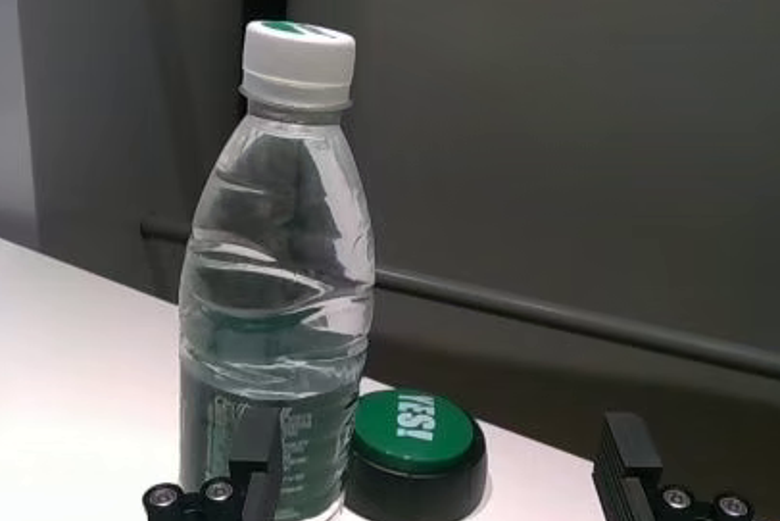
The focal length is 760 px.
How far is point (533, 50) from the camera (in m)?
0.794
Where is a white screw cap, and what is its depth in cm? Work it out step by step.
Pixel: (298, 66)
Opposite edges: (242, 58), (352, 73)
Size in pixels = √((352 - 242)² + (73 - 58)²) = 111 px
Real size ≈ 2.9 cm
Distance = focal length × real size / size in pixels = 760 × 2.9 / 111 = 19.9 cm
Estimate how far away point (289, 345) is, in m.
0.218
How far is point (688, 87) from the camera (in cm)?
76.7
